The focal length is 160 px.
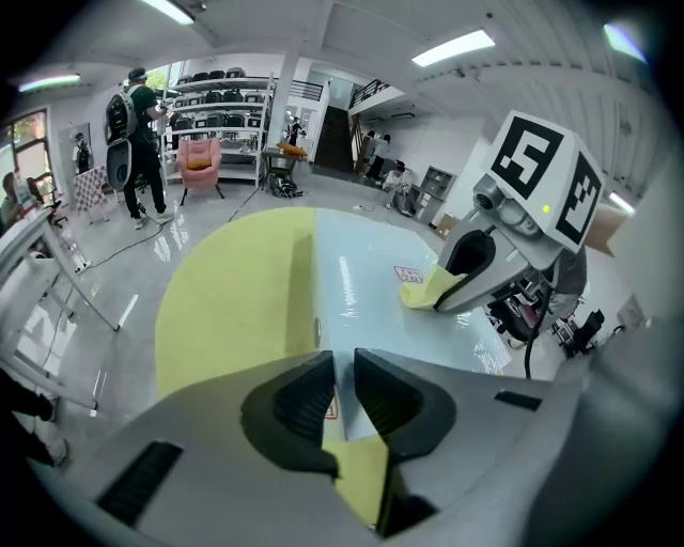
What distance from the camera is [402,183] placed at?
3.335 m

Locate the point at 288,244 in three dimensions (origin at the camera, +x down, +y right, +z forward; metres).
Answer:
(-0.052, -0.095, 0.276)

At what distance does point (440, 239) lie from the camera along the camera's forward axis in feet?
9.849

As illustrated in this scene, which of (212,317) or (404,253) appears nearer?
(212,317)

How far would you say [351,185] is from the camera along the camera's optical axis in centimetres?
337.4

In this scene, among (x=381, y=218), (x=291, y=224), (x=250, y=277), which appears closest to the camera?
(x=250, y=277)

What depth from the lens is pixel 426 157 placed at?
3308 mm

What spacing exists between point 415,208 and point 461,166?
1.427 metres

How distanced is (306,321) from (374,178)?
574.7 centimetres

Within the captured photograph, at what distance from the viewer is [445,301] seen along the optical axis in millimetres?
153

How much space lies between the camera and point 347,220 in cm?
24.4

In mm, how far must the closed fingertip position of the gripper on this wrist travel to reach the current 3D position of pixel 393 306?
55

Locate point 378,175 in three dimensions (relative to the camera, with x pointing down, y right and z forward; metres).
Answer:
(-3.045, 1.159, 4.519)

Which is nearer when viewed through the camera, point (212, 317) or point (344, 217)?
point (212, 317)

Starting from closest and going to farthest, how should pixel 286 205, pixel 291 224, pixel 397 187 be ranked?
1. pixel 291 224
2. pixel 286 205
3. pixel 397 187

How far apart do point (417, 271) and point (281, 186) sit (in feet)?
8.736

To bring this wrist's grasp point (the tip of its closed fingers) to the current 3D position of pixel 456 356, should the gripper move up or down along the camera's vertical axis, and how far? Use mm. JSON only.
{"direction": "down", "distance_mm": 25}

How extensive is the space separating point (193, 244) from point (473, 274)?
1785mm

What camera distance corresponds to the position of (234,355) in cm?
12.8

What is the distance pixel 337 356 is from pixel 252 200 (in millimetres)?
2581

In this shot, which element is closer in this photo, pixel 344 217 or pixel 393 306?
pixel 393 306

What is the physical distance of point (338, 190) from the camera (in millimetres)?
3388

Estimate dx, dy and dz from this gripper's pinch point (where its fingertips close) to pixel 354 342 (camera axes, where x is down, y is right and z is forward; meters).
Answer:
(-0.002, 0.001, 0.004)

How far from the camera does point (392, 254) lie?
196 millimetres

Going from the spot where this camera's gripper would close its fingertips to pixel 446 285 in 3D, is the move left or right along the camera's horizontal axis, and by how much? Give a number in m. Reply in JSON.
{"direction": "right", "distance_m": 0.101}

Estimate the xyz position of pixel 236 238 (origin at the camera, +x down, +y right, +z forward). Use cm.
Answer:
(-6.0, -18.3, 24.9)

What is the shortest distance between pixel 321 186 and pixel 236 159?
1.863 m
